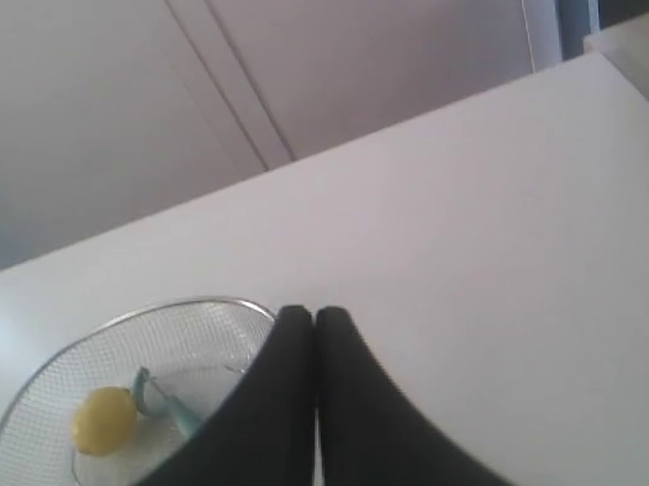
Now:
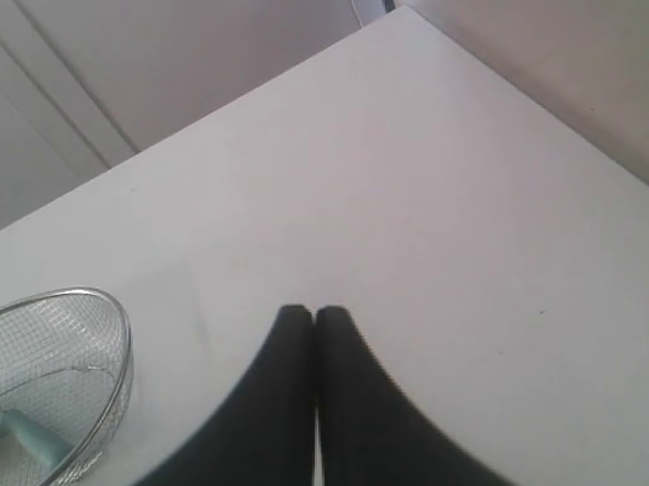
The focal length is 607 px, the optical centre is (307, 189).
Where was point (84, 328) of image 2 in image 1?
[243, 335]
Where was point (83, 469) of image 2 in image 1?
hidden
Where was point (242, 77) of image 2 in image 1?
[395, 81]
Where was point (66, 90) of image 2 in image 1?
[229, 76]
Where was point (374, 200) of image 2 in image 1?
[541, 268]
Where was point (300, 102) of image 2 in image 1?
[468, 140]
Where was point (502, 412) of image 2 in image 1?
out of view
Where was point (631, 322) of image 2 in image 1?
out of view
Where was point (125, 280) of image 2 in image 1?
[279, 291]
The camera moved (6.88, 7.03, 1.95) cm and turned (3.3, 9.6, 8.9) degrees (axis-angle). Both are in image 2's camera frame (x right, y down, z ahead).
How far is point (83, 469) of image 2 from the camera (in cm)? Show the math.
In image 1: hidden, so can't triangulate
Estimated depth ~ 49.7 cm
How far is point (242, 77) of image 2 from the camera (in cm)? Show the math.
In image 1: (395, 81)
Lens distortion: small
With the camera's turn undone = (395, 81) rotated by (-3.3, -9.6, -8.9) degrees = (278, 113)
Disparity in x = 278 - 242 = 36 px
Pixels from centre = 278 - 307 = -29 px
Depth = (focal length * move right - pixels from centre * move ahead) / disparity = (607 * 6.88 - (-29) * 1.95) / 36 = (4176.16 - (-56.55)) / 36 = 4232.71 / 36 = 117.6 cm
